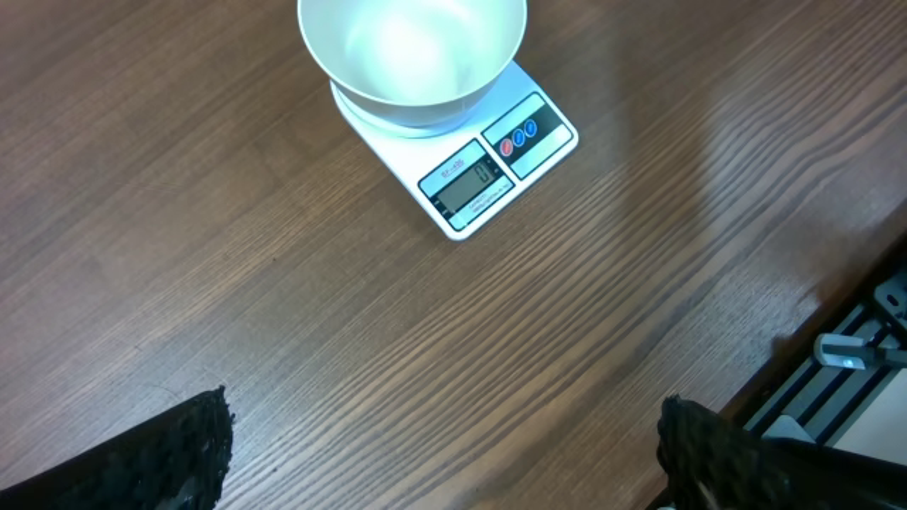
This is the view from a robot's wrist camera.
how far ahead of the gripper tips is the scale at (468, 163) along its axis Close to 320mm.
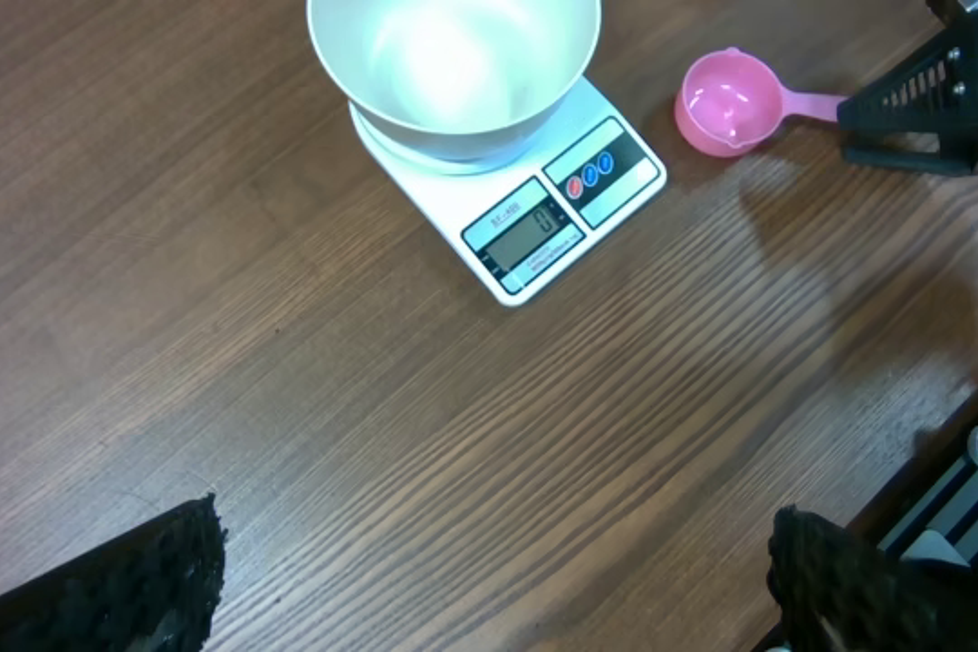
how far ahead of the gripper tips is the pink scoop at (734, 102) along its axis Close to 377mm.
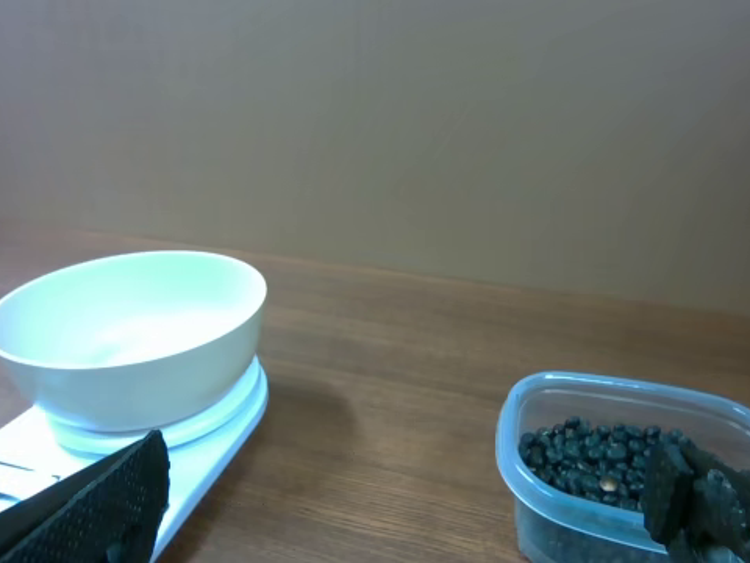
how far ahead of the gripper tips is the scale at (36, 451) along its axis Close to 168mm.
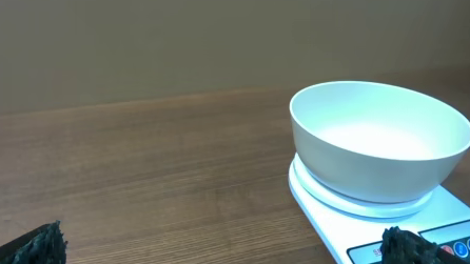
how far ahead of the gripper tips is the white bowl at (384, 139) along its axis Close to 278mm.
